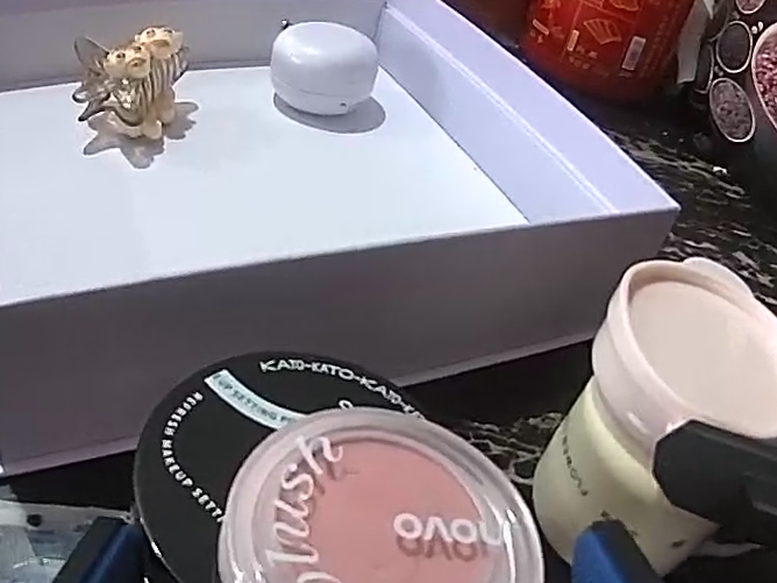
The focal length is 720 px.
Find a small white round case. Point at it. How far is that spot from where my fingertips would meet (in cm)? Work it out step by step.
Where the fingertips would meet: pixel (359, 517), depth ≈ 13.1 cm
Small white round case: pixel (323, 68), depth ≈ 30.3 cm
Forward = object depth − fingertip depth = 30.3 − 13.1 = 17.2 cm
Right of the fingertips ≈ -1.6 cm
Down from the fingertips ≈ -15.2 cm
Total distance = √(forward² + right² + down²) = √(17.2² + (-1.6)² + (-15.2)²) = 23.0 cm
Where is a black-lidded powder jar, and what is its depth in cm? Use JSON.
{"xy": [199, 457], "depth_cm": 12.6}
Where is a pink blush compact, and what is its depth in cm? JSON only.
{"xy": [385, 556], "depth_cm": 11.4}
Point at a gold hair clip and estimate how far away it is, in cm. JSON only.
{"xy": [132, 89], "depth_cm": 26.6}
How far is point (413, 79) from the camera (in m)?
0.353
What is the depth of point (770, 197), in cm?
36.5
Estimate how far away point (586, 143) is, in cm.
25.7
